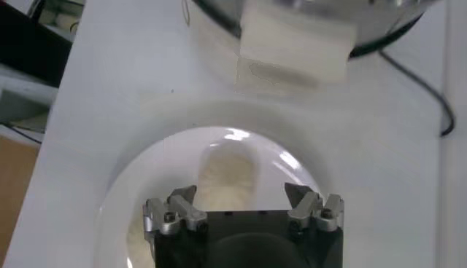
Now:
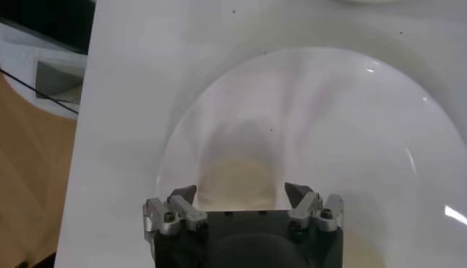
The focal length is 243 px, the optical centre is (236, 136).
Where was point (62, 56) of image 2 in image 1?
[29, 86]
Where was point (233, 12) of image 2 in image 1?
[172, 91]
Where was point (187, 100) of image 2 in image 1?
[128, 158]
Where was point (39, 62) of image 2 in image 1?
[4, 91]
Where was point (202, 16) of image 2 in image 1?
[147, 93]
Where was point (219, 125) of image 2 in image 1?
[151, 180]
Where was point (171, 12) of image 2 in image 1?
[123, 88]
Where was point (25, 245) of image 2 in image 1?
out of view
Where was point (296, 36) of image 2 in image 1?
[219, 113]
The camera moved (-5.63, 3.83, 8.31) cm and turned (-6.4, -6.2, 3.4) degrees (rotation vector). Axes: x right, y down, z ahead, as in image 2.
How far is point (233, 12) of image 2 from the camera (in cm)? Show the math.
Match in image 1: (172, 91)
Lens distortion: small
Corrected for the turn = (172, 91) rotated by (6.4, 6.2, -3.4) degrees = (195, 67)
Disparity in y = 67 - 12 = 55 px
Pixels from centre = 67 - 136 = -69 px
Depth = (focal length * move down - pixels from centre * move ahead) / disparity = (243 * 3.83 - (-69) * 8.31) / 55 = (930.69 - (-573.39)) / 55 = 1504.08 / 55 = 27.3 cm
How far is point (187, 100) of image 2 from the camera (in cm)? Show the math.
Match in image 1: (128, 158)
Lens distortion: small
Corrected for the turn = (128, 158) rotated by (6.4, 6.2, -3.4) degrees = (159, 136)
Disparity in y = 136 - 100 = 36 px
Pixels from centre = 136 - 136 = 0 px
Depth = (focal length * move down - pixels from centre * move ahead) / disparity = (243 * 3.83 - 0 * 8.31) / 36 = (930.69 - 0) / 36 = 930.69 / 36 = 25.9 cm
